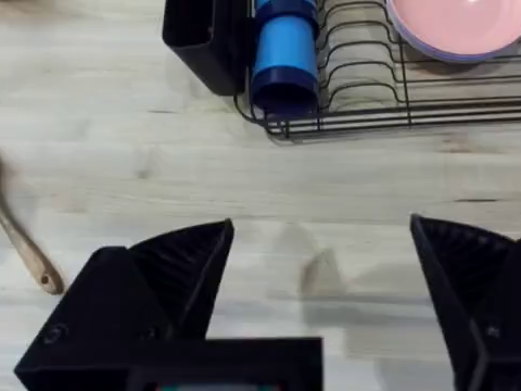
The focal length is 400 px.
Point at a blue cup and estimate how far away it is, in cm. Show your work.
Pixel: (286, 74)
Edge pixels: (256, 57), (315, 57)
Size in the image = 315 - 256 = 59 px
Actual size ≈ 6.4 cm
Distance = focal length × actual size / size in the image = 400 × 6.4 / 59 = 43.4 cm
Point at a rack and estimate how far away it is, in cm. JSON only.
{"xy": [390, 88], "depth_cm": 50.2}
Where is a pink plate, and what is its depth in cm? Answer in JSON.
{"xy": [467, 27], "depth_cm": 48.0}
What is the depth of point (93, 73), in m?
0.530
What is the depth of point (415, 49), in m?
0.511
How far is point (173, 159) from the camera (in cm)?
49.7
